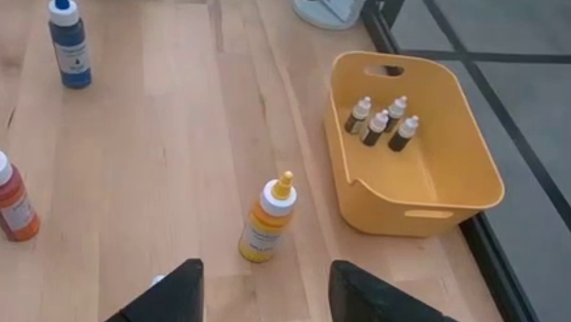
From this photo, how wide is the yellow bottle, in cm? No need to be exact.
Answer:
3 centimeters.
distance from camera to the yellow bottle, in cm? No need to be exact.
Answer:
34 centimeters.
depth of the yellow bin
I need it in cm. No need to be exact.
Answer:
48 centimeters.
